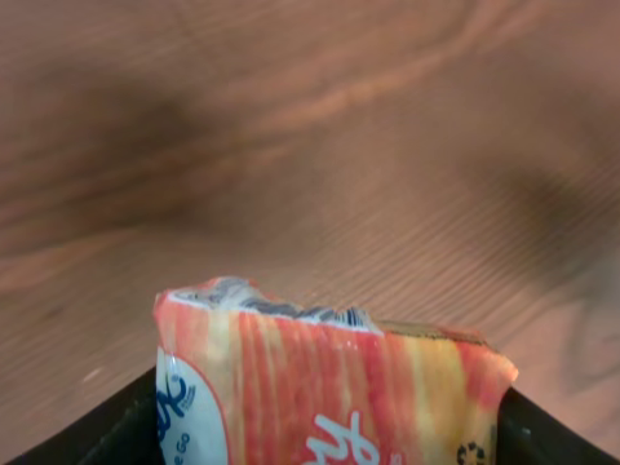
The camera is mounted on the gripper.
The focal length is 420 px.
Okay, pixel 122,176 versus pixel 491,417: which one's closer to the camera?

pixel 491,417

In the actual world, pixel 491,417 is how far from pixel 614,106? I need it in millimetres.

325

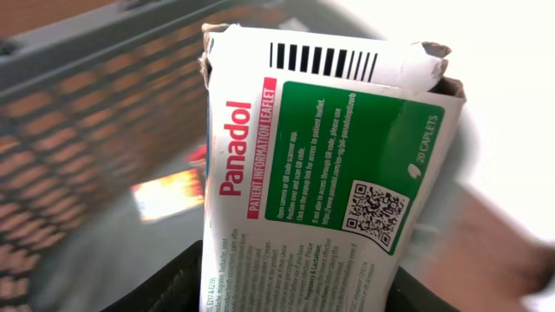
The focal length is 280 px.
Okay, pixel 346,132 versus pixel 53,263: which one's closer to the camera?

pixel 346,132

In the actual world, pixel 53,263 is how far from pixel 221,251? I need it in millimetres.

379

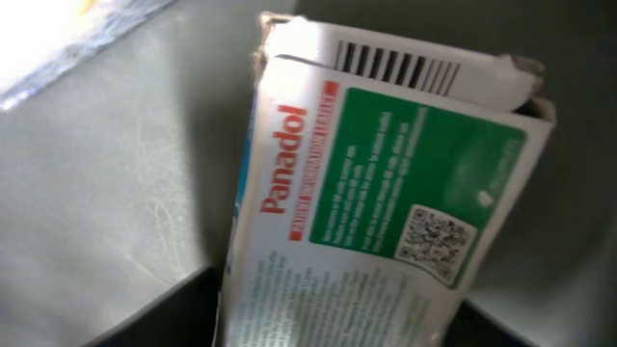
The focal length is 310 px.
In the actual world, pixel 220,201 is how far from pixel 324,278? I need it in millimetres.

40

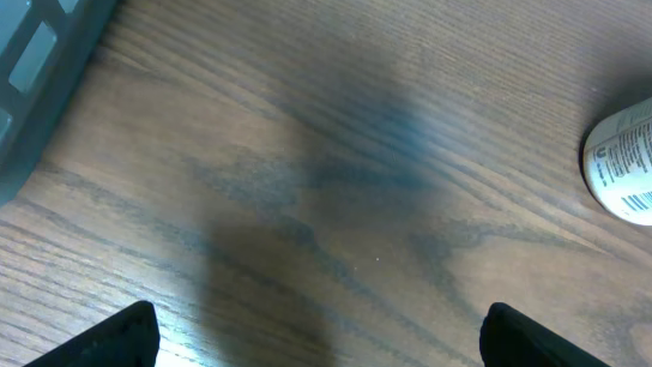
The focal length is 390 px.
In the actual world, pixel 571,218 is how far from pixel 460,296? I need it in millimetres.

80

